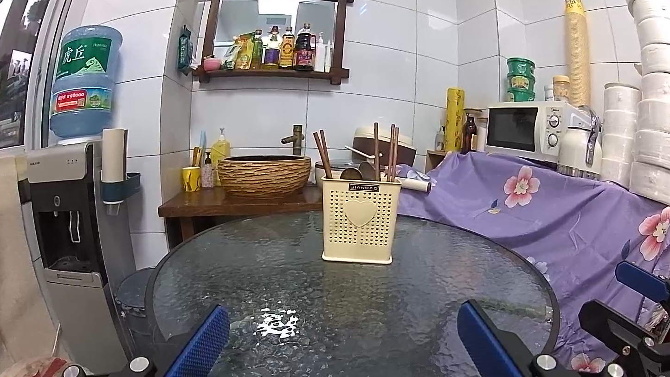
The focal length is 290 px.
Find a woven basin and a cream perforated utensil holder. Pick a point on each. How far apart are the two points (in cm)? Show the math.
Woven basin: at (265, 173), depth ≈ 96.7 cm
Cream perforated utensil holder: at (357, 221), depth ≈ 51.4 cm
Offset in the image plane ≈ 34.6 cm
Depth offset = 96.7 - 51.4 = 45.3 cm
Total distance = sqrt(offset in the image plane^2 + depth offset^2) = sqrt(34.6^2 + 45.3^2) = 57.0 cm
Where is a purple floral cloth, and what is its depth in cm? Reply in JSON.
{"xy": [554, 224], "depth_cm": 69.8}
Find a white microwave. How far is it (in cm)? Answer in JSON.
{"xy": [523, 131], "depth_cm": 97.4}
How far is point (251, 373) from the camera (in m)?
0.251
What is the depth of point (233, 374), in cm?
24.6
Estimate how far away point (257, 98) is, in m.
1.268
